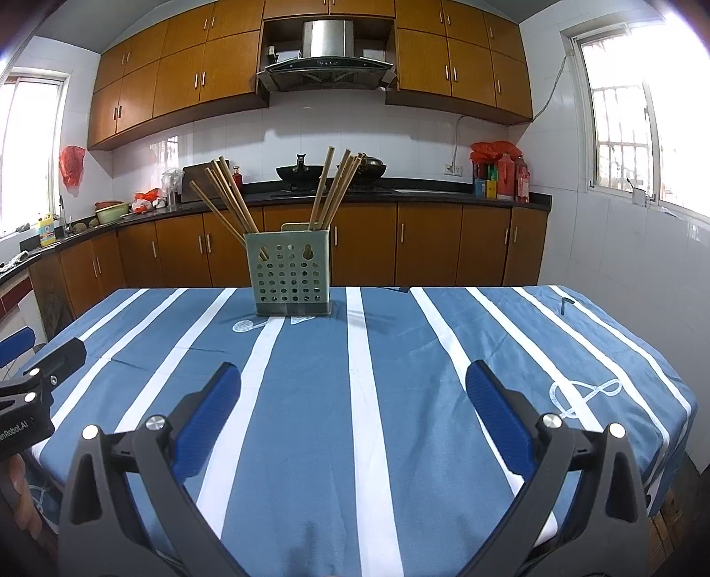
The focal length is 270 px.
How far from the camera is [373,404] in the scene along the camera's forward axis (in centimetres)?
27.2

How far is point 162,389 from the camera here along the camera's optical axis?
0.856 feet

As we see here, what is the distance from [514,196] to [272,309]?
6.519 feet

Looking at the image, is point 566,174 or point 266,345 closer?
point 266,345

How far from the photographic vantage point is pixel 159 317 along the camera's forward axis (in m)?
0.428

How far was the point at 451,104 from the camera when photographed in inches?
62.96

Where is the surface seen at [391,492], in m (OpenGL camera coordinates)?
(0.030, -0.163, -0.173)

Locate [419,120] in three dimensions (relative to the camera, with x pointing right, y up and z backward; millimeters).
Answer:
(517, 1330, -1816)

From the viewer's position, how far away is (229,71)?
122.7cm

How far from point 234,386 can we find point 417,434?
0.635ft

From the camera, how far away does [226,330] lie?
403 mm

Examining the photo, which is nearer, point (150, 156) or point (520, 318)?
point (520, 318)

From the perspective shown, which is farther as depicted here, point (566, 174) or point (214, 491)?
point (566, 174)

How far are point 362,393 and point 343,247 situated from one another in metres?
1.333

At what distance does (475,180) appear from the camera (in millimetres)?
1889

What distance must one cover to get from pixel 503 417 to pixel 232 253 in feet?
5.425

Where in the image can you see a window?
(621, 133)

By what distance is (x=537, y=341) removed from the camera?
36.3 cm
